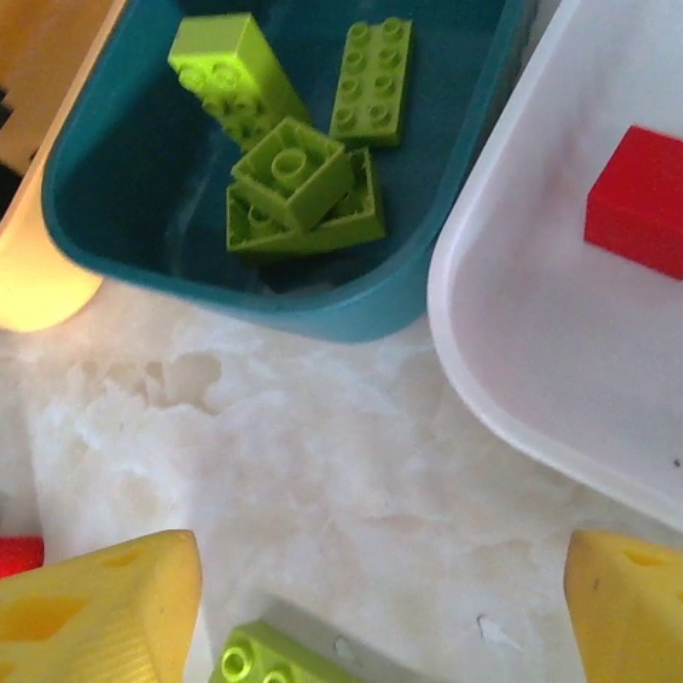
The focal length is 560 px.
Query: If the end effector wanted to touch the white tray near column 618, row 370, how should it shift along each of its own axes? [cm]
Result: You'd move 8.3 centimeters right, 2.0 centimeters down and 10.4 centimeters forward.
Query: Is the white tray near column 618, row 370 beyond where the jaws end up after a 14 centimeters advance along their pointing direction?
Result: no
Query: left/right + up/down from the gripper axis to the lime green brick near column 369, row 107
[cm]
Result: It's 0.5 centimeters left and 6.1 centimeters up.
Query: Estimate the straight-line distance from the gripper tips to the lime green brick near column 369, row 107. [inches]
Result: Something like 8.2 inches.
